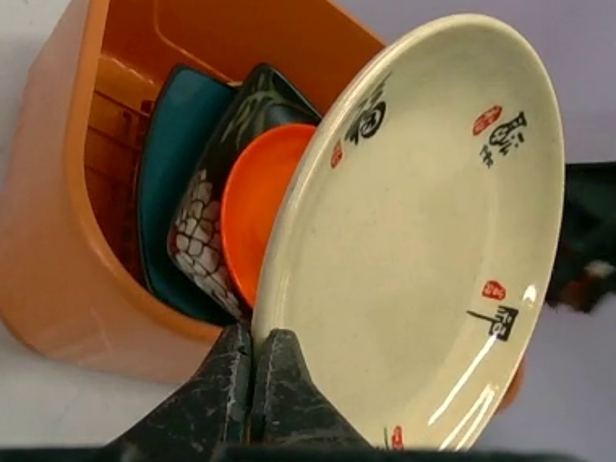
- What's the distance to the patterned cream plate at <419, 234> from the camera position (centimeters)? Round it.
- 20 centimeters
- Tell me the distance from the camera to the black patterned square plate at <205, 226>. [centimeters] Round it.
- 40 centimeters
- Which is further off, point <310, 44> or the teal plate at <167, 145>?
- point <310, 44>
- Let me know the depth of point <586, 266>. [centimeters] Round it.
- 36 centimeters
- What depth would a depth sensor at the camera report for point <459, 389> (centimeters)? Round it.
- 23 centimeters
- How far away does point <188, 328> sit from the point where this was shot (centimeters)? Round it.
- 29 centimeters
